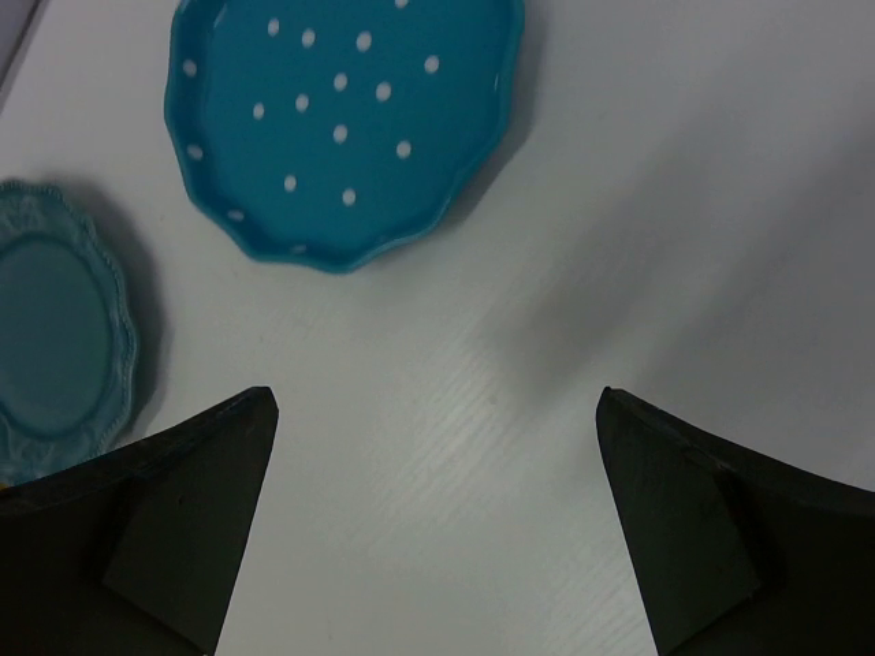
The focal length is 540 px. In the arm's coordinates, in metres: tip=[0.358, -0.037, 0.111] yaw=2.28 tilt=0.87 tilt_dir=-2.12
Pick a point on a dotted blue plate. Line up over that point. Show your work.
Dotted blue plate: at (341, 125)
Spot straight below the gripper: (519, 359)
Gap right in the image ≈ -0.090 m
Gap up in the image ≈ 0.119 m
Image right, in the arm's axes = (cos(yaw), sin(yaw)) = (cos(2.28), sin(2.28)) = (-0.651, 0.759)
Image up, in the arm's axes = (-sin(yaw), cos(yaw)) = (-0.759, -0.651)
Move = gap right × image right + gap up × image up = -0.090 × (-0.651, 0.759) + 0.119 × (-0.759, -0.651) = (-0.032, -0.146) m
New position = tip + move = (0.358, -0.037) + (-0.032, -0.146) = (0.326, -0.183) m
Length of the move = √((-0.032)² + (-0.146)²) = 0.149 m
Lined up before moving (within 0.02 m)? 0.149 ≥ 0.02, so no
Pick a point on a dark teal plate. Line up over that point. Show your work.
Dark teal plate: at (55, 328)
Spot straight below the gripper: (519, 359)
Gap right in the image ≈ -0.302 m
Gap up in the image ≈ 0.014 m
Image right, in the arm's axes = (cos(yaw), sin(yaw)) = (cos(2.28), sin(2.28)) = (-0.651, 0.759)
Image up, in the arm's axes = (-sin(yaw), cos(yaw)) = (-0.759, -0.651)
Move = gap right × image right + gap up × image up = -0.302 × (-0.651, 0.759) + 0.014 × (-0.759, -0.651) = (0.186, -0.238) m
New position = tip + move = (0.358, -0.037) + (0.186, -0.238) = (0.544, -0.275) m
Length of the move = √(0.186² + (-0.238)²) = 0.302 m
Lined up before moving (within 0.02 m)? 0.302 ≥ 0.02, so no
